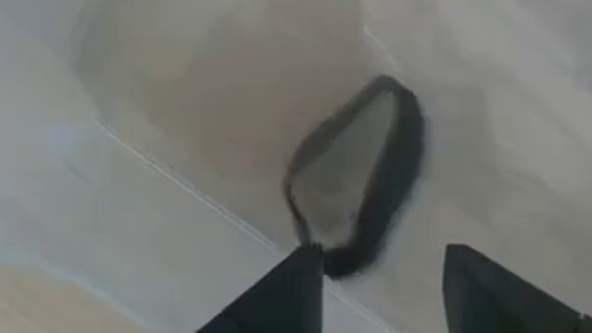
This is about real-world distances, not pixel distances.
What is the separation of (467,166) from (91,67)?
109mm

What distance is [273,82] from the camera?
0.151 metres

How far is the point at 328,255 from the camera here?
6.48 inches

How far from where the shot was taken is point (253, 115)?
0.153 metres

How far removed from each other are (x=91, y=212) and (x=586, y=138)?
5.80 inches

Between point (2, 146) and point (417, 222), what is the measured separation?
0.123m

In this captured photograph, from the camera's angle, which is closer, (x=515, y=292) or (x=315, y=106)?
(x=515, y=292)

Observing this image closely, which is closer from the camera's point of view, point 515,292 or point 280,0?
point 515,292

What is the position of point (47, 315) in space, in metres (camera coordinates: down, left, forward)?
(0.047, 0.078, 0.174)

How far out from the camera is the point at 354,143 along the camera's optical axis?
0.508 ft

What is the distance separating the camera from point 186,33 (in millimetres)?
148

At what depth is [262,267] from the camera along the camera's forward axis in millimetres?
167

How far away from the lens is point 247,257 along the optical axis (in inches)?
6.56

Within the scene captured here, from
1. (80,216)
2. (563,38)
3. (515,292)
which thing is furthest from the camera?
(80,216)

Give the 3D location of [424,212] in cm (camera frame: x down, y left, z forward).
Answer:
(1.4, -3.9, 15.9)

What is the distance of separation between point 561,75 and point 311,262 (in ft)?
0.329

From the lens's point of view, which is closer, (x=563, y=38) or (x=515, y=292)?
(x=515, y=292)

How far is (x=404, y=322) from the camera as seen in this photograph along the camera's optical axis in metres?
0.170

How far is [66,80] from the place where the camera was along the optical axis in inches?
6.06

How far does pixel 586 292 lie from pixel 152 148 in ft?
0.462

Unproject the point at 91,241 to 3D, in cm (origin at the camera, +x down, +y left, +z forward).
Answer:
(2.3, 6.1, 16.7)

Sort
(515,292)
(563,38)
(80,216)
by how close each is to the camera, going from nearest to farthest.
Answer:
1. (515,292)
2. (563,38)
3. (80,216)

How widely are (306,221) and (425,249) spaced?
3.7 cm
